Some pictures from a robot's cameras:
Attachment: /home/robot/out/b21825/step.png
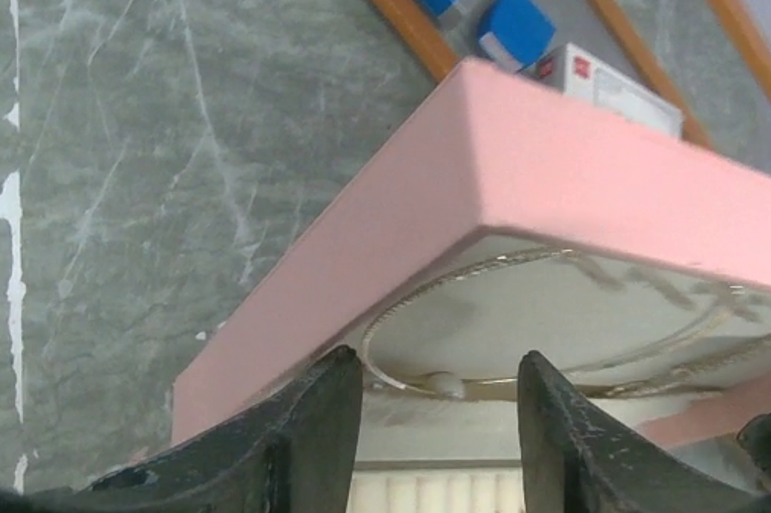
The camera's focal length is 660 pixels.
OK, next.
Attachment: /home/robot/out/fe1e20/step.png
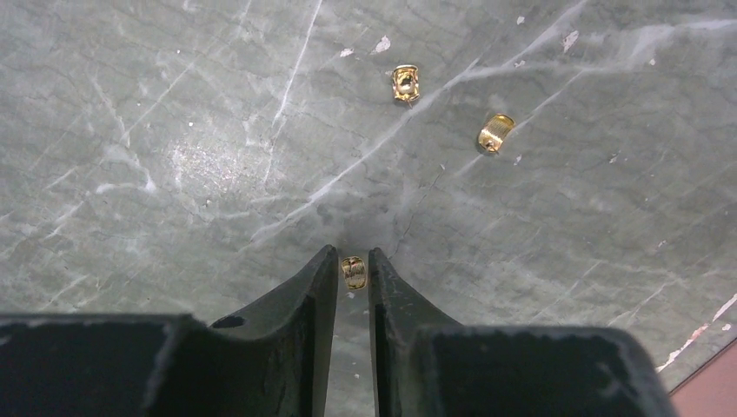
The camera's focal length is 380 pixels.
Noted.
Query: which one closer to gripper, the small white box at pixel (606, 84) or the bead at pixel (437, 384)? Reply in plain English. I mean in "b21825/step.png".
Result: The bead — that one's closer.
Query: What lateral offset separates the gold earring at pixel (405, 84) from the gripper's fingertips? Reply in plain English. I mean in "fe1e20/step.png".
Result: Around 1.9 cm right.
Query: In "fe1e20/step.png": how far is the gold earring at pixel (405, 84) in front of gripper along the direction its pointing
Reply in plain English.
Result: Looks like 3.9 cm.
